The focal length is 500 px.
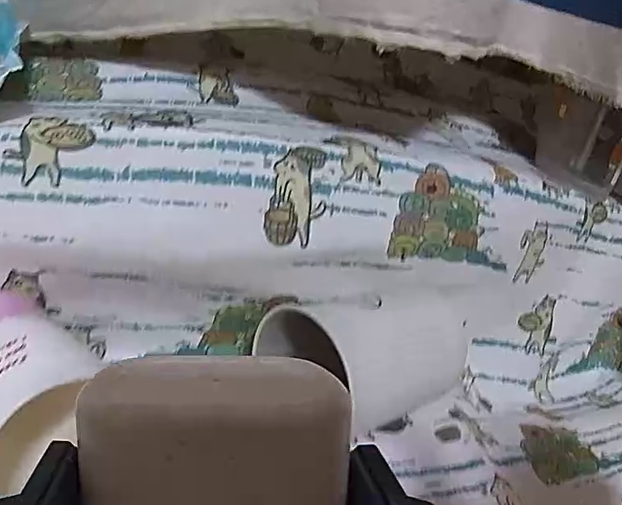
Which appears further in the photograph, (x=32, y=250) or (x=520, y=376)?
(x=520, y=376)

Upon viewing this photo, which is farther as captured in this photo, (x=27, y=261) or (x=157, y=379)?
(x=27, y=261)

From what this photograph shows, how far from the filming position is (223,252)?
264 mm

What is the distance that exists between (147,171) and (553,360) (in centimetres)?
37.8

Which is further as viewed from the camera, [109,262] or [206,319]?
[206,319]

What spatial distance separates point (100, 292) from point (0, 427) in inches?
4.55

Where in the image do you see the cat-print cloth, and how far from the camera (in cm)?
[172, 203], 24.7 cm

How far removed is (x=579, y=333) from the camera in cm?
42.2

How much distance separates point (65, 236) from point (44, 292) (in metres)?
0.04

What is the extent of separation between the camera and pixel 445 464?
27.6 cm

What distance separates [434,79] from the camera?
44.9cm

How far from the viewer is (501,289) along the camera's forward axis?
0.36 metres

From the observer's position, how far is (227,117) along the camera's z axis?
285 millimetres

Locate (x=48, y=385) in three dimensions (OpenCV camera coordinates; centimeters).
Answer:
(-9.7, 4.9, 16.2)

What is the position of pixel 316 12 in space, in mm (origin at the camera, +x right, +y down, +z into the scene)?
(8, -132, 253)

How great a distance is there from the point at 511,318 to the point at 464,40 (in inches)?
9.12

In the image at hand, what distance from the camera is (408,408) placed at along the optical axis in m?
0.28

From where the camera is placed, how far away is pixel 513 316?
0.39 metres
